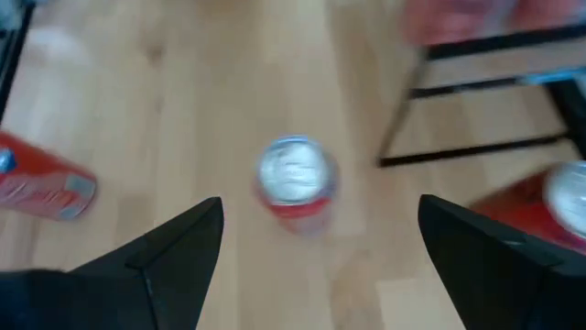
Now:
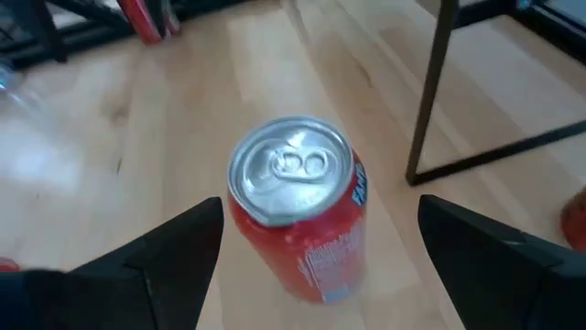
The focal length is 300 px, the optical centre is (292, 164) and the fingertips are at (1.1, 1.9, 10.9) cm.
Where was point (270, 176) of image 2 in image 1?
[281, 175]
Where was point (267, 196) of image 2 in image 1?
[277, 187]
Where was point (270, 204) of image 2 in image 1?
[278, 192]
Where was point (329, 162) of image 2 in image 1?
[318, 173]
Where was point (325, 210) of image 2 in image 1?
[310, 202]
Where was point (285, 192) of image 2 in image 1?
[288, 187]
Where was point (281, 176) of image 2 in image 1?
[288, 177]
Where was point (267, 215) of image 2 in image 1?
[275, 199]
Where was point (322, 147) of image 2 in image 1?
[314, 162]
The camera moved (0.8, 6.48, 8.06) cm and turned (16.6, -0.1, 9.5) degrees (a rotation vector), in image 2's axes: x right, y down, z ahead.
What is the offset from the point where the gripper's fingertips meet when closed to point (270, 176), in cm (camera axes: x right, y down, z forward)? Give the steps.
Match in image 1: (281, 175)
Lens distortion: small
Without the rotation = (281, 175) rotated by (-16.6, 0.1, -9.5) degrees = (291, 267)
Parallax in y = 267 - 176 = 91 px
Pixels from centre = 267 - 164 = 103 px
Depth = (focal length × move down - pixels from centre × move ahead) / parallax = (300 × 6.48 - 103 × 8.06) / 91 = (1944 - 830.18) / 91 = 1113.82 / 91 = 12.2 cm
Right of the camera = (x - centre x) × depth / focal length = (270 - 292) × 12.2 / 300 = -0.9 cm
Down from the camera = (y - centre y) × depth / focal length = (176 - 164) × 12.2 / 300 = 0.5 cm
Offset = (right, down, depth) - fingertips = (-0.9, 0.5, 12.2) - (1.1, 1.9, 10.9) = (-2.0, -1.4, 1.3) cm
Between the fingers? no
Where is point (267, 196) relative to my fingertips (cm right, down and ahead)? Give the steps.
Match in image 1: (277, 187)
Lens distortion: small
Without the rotation = (277, 187) rotated by (-16.6, 0.1, -9.5) degrees = (288, 281)
Parallax in y = 281 - 196 = 85 px
Pixels from centre = 281 - 164 = 117 px
Depth = (focal length × move down - pixels from centre × move ahead) / parallax = (300 × 6.48 - 117 × 8.06) / 85 = (1944 - 943.02) / 85 = 1000.98 / 85 = 11.8 cm
Right of the camera = (x - centre x) × depth / focal length = (267 - 292) × 11.8 / 300 = -1.0 cm
Down from the camera = (y - centre y) × depth / focal length = (196 - 164) × 11.8 / 300 = 1.3 cm
Offset = (right, down, depth) - fingertips = (-1.0, 1.3, 11.8) - (1.1, 1.9, 10.9) = (-2.1, -0.6, 0.9) cm
Between the fingers? maybe
